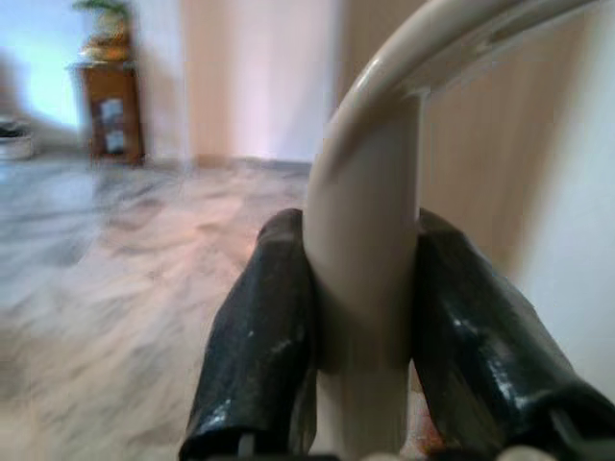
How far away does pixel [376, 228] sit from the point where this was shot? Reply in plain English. Pixel [376, 228] is at a depth of 2.5 in.
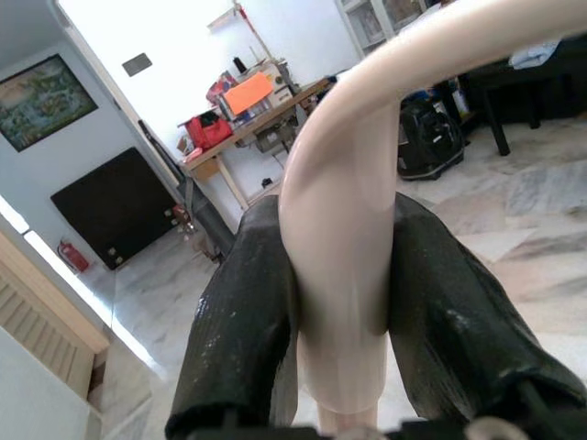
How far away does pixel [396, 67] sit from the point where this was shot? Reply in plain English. Pixel [396, 67] is at a depth of 2.7 in.
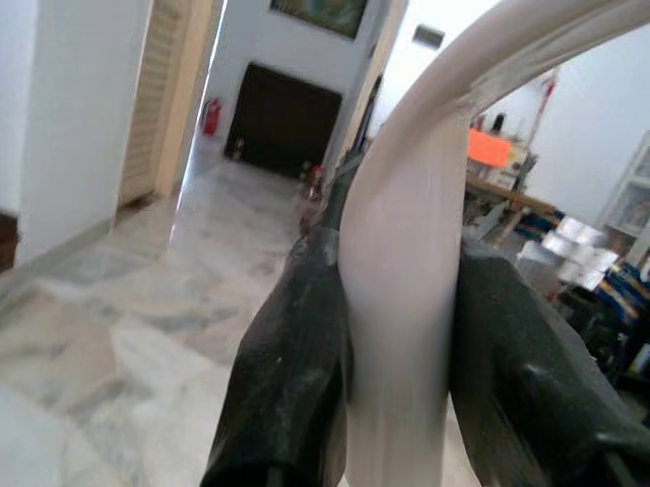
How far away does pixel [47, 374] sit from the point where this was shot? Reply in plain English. Pixel [47, 374] is at a depth of 37.7 in.
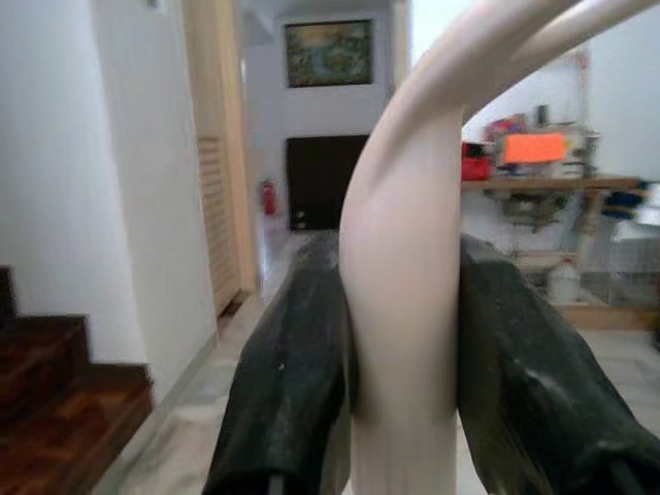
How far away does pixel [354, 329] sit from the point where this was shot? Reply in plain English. Pixel [354, 329] is at a depth of 2.8 in.
